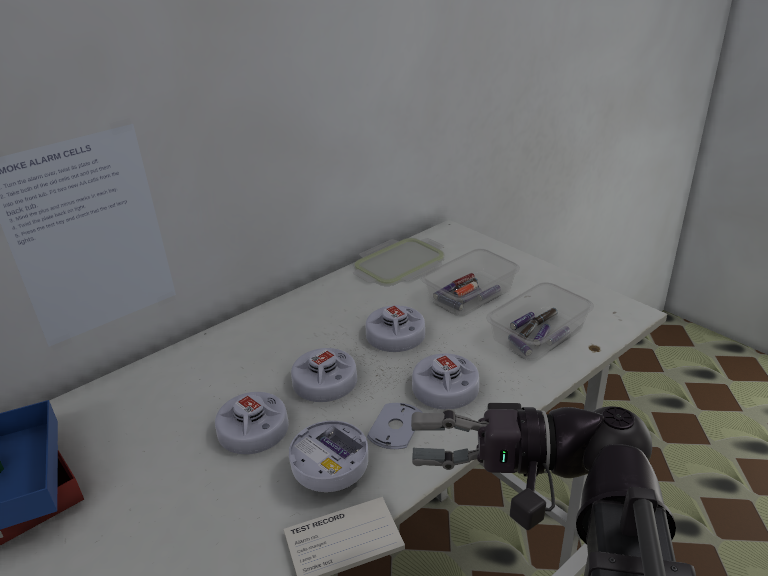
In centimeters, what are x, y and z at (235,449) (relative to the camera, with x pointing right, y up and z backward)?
(-20.4, -22.2, -90.4)

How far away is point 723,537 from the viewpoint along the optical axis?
1.735 m

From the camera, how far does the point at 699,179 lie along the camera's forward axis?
231.0 cm

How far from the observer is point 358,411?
3.179 feet

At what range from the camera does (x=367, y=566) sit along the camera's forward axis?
1.707m

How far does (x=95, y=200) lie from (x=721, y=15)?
6.315 feet

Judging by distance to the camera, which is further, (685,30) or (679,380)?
(679,380)

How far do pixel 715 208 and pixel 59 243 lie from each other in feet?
6.991

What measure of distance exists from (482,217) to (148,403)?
3.009ft

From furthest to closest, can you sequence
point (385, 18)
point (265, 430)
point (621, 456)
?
point (385, 18) → point (265, 430) → point (621, 456)

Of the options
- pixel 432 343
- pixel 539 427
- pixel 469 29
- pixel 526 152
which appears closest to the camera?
pixel 539 427

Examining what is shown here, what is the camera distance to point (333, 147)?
1.220 meters

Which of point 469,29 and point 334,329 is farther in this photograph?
point 469,29

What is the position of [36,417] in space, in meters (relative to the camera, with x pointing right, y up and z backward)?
(-0.477, -0.178, -0.902)

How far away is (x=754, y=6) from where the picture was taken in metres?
1.977

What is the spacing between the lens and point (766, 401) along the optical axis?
216.1 cm

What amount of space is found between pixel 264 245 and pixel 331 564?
62.1 centimetres

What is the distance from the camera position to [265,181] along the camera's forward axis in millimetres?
1150

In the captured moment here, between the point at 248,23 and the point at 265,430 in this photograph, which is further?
the point at 248,23

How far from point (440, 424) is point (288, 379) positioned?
43.0 centimetres

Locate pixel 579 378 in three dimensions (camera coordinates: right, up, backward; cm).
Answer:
(30.1, -13.9, -101.0)

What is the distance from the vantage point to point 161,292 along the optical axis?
3.602 ft

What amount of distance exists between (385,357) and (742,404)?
5.300ft
